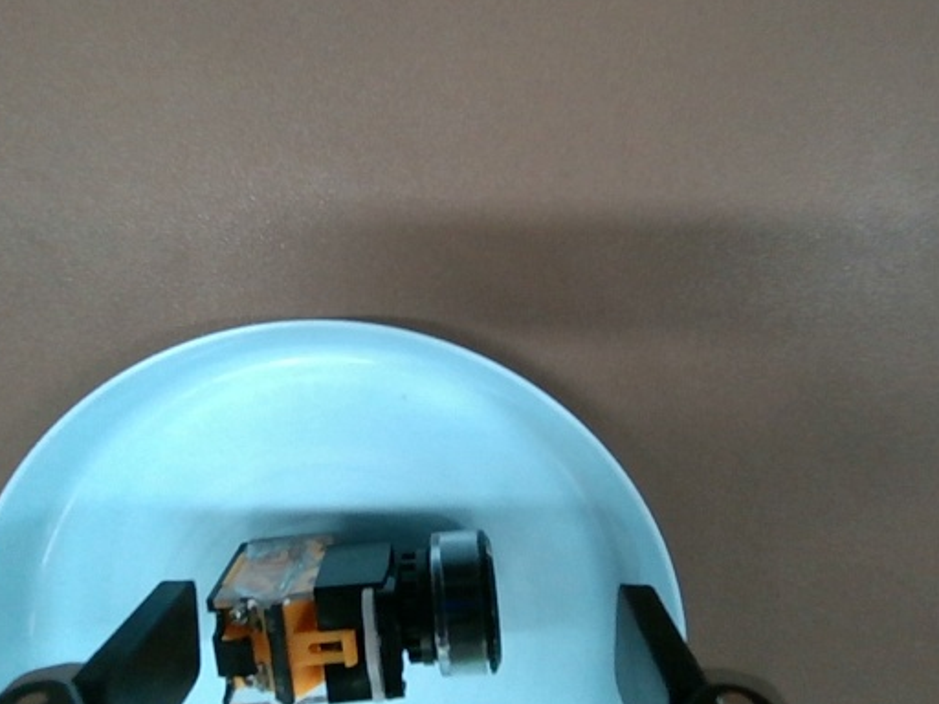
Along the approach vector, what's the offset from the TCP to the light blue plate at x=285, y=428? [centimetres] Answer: 2.4 cm
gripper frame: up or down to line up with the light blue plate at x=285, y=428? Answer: up
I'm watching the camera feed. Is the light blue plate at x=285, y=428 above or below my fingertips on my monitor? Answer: above
